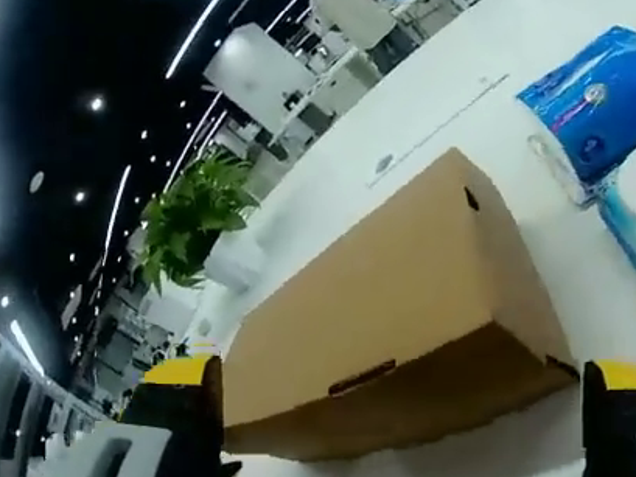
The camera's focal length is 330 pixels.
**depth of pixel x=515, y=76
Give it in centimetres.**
I'd estimate 34.4 cm.

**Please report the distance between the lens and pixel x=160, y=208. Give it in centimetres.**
Maybe 69.3 cm.

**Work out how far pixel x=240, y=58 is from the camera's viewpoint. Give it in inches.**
201.0 in from the camera.

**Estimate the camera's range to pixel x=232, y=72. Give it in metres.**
About 5.229 m.

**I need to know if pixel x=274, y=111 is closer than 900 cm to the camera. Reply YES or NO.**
YES

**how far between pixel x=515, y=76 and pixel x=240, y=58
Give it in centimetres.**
Close to 586.0 cm.

